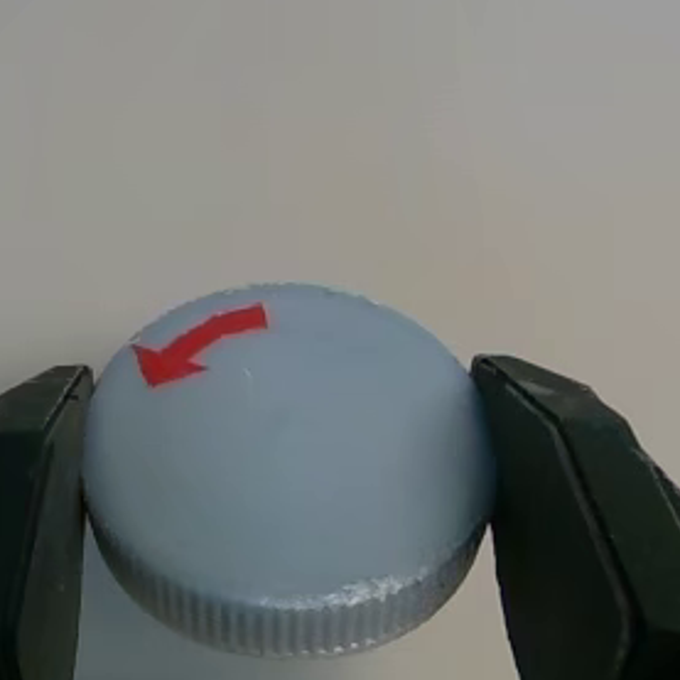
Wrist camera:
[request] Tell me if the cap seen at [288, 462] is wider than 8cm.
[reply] No.
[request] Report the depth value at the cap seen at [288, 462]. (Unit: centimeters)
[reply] 11.1
